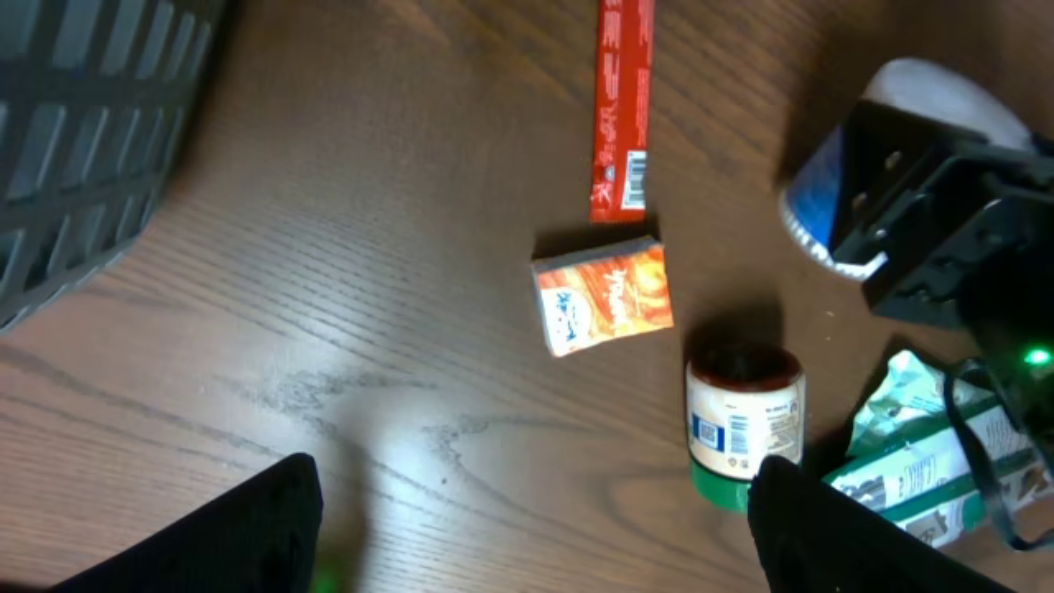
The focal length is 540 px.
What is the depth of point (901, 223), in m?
0.203
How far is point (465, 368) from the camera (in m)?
0.327
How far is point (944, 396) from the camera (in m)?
0.365
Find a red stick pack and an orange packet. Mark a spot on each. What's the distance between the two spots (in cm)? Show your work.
Red stick pack: pixel (616, 81), depth ≈ 28.6 cm
Orange packet: pixel (601, 287), depth ≈ 29.3 cm
Offset across the image ≈ 11.1 cm
Depth offset = 29.3 − 28.6 = 0.7 cm
Distance = √(offset across the image² + depth offset²) = √(11.1² + 0.7²) = 11.1 cm
